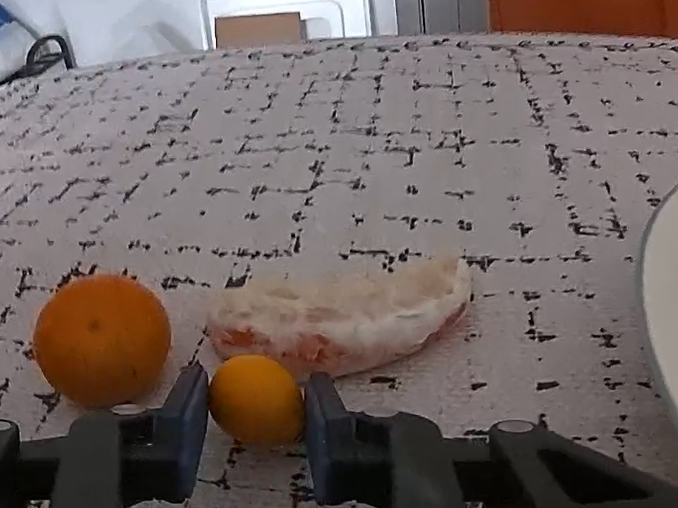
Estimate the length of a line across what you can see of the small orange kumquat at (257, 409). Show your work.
Actual size ≈ 1.9 cm
Opposite edges: (257, 354), (257, 446)
Size in pixels = 446 − 354 = 92 px
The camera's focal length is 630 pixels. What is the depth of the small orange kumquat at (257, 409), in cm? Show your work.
Depth = focal length × actual size ÷ size in pixels = 630 × 1.9 ÷ 92 = 13.0 cm
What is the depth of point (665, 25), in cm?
58.7
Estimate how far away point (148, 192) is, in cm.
29.2
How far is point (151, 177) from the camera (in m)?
0.308
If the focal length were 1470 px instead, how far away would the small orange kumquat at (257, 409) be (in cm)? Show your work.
Depth = focal length × actual size ÷ size in pixels = 1470 × 1.9 ÷ 92 = 30.4 cm
